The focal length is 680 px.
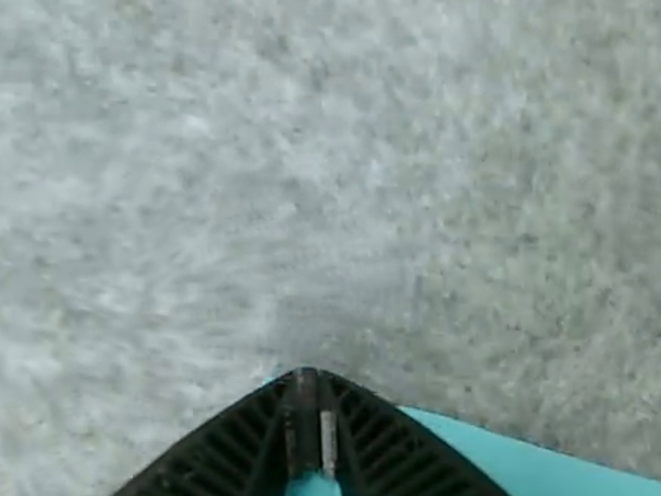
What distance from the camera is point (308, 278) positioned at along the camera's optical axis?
13.5 cm

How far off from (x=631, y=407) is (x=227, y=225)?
0.297 feet

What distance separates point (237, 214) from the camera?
13.4cm

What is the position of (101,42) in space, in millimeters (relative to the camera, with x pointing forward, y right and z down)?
(132, -43, -38)

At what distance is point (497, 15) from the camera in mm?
138

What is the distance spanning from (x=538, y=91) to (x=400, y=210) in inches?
1.45

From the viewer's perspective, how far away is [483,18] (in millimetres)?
138

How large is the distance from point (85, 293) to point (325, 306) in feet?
0.151

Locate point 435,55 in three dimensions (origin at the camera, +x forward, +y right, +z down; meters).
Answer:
(0.137, 0.021, -0.038)

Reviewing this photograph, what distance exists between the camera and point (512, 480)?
0.135 metres

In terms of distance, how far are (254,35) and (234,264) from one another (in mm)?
44

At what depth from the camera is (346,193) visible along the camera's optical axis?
13.5 centimetres

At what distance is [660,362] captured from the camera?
5.48 inches

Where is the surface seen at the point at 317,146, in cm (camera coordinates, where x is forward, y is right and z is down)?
(13.5, -0.2, -2.0)

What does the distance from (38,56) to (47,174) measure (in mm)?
22

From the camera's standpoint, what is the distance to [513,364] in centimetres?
13.8

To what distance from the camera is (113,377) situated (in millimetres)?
133

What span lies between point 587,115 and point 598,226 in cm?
2.3
